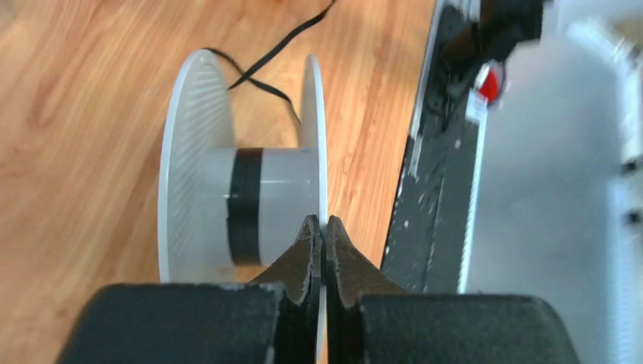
Operator: Does the spot at pixel (621,76) or the spot at pixel (243,190) sit farther from the camera?
Robot: The spot at pixel (621,76).
Operator: Range to the hub at (244,205)?
Robot: ~17.9 centimeters.
Operator: Work out how far the spot at pixel (389,146) is from the camera's viewpoint.
Robot: ~42.6 centimeters.
Operator: I'd like the distance from the camera to the spot at pixel (123,52).
Robot: ~31.4 centimeters.
